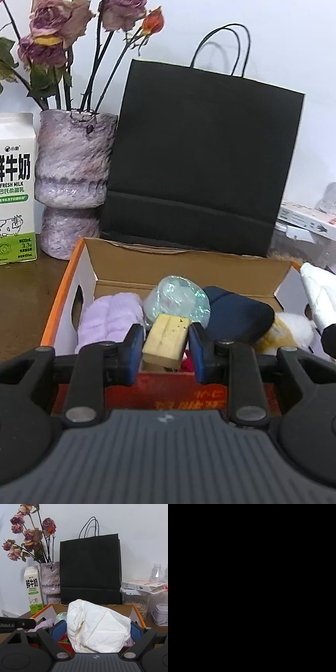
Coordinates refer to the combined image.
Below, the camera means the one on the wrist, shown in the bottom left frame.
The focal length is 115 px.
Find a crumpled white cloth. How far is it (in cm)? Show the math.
Position in the image: (98, 626)
Edges: (66, 625), (130, 628)
Span in the image = sqrt((130 - 66)**2 + (628 - 625)**2) = 64 px
Actual span ~ 7.2 cm
Depth = focal length * actual span / span in the image = 115 * 7.2 / 64 = 12.9 cm
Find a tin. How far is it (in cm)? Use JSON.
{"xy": [167, 614], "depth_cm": 34.9}
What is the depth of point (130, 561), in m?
0.475
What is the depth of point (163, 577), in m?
0.424
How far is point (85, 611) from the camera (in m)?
0.145
